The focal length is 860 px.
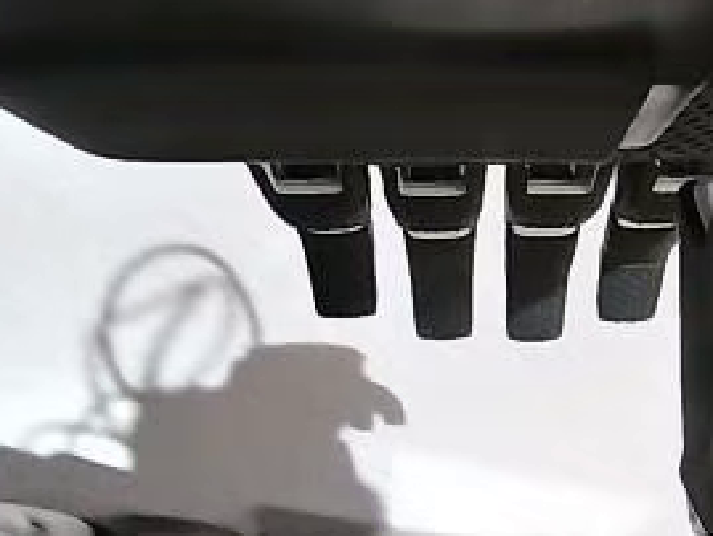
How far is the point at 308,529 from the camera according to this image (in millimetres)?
603

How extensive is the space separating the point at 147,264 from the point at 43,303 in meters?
0.07

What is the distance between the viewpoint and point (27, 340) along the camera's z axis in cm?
60.9

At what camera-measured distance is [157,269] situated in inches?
25.09

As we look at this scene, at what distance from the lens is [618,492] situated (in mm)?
646

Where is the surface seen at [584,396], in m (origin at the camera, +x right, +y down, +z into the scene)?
(0.181, 0.102, 0.662)

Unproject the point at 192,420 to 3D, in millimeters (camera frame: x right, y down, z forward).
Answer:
(-111, 107, 611)

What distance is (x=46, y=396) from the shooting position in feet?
1.97

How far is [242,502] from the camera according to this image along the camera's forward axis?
1.971 ft

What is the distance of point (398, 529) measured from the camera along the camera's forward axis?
612mm

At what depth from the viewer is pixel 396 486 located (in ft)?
2.04

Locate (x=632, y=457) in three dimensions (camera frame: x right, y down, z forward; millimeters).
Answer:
(220, 151, 655)

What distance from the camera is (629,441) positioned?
2.161 ft

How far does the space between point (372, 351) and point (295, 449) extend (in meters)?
0.09

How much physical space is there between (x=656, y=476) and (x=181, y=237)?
0.41 m
